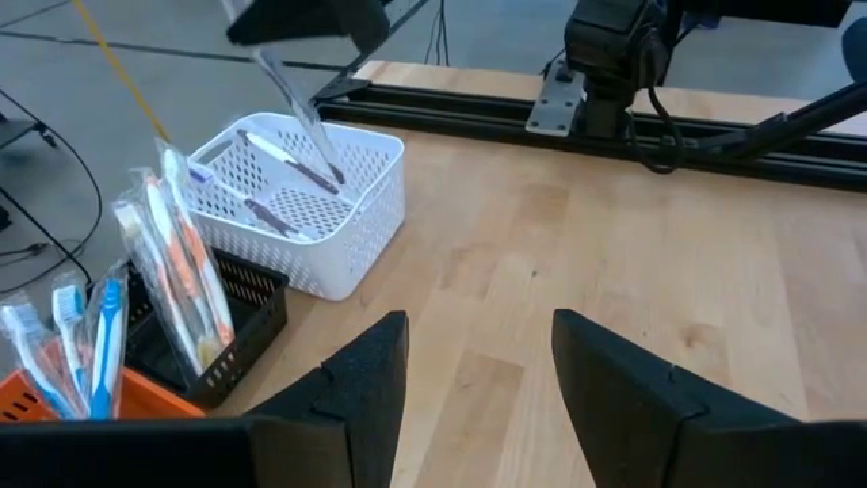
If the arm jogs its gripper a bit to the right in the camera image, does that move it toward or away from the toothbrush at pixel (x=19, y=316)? Away from.
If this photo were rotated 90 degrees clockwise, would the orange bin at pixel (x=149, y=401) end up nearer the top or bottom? Top.
